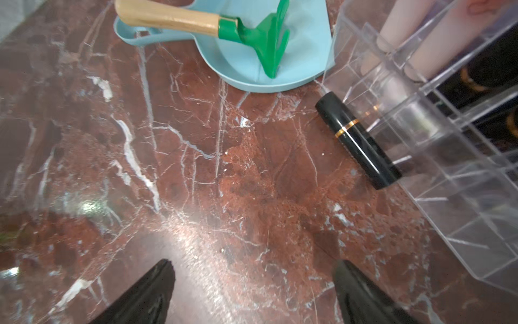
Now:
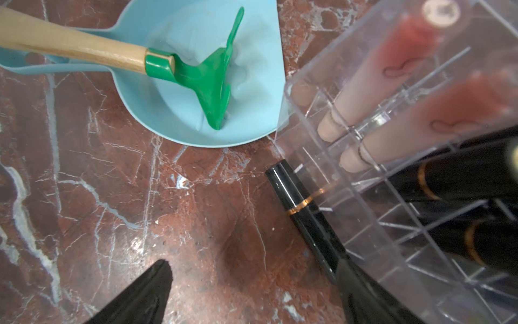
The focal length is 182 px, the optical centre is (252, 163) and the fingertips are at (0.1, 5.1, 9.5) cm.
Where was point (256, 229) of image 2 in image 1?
[308, 155]
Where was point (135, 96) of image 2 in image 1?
[209, 55]
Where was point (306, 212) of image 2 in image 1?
[354, 131]
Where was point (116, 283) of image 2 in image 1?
[198, 197]
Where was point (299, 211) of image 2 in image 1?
[347, 130]
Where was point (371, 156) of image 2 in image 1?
[417, 73]
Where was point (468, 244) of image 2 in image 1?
[511, 125]
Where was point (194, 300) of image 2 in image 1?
[259, 209]
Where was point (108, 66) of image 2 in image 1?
[192, 32]
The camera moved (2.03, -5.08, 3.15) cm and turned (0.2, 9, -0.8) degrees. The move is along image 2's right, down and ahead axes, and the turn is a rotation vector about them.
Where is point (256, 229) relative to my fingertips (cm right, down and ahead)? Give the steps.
In image 1: (308, 155)
Lens distortion: small
Corrected for the turn = (308, 155) rotated by (-0.2, -9, 0.8) degrees = (278, 156)
Parallax in y = 156 - 229 = -73 px
Pixels from centre = 156 - 163 = -7 px
Depth = (focal length * move down - pixels from centre * move ahead) / parallax = (182 * (-5.08) - (-7) * 3.15) / (-73) = (-924.56 - (-22.05)) / (-73) = -902.51 / (-73) = 12.4 cm
Right of the camera ~ 0.3 cm
Down from the camera ~ 4.2 cm
Offset = (right, down, depth) - fingertips = (0.3, 4.2, 12.4) - (0.1, 5.1, 9.5) = (0.2, -0.9, 2.9) cm
Would the fingertips close on that exact spot? no
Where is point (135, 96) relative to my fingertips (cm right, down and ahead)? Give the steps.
In image 1: (209, 55)
Lens distortion: small, but non-square pixels can throw off triangulation
Estimated depth ~ 13.7 cm
Right of the camera ~ -8.8 cm
Down from the camera ~ -4.7 cm
Offset = (right, down, depth) - fingertips = (-8.8, -4.7, 13.7) - (0.1, 5.1, 9.5) = (-8.9, -9.8, 4.2) cm
Would the fingertips close on that exact spot? no
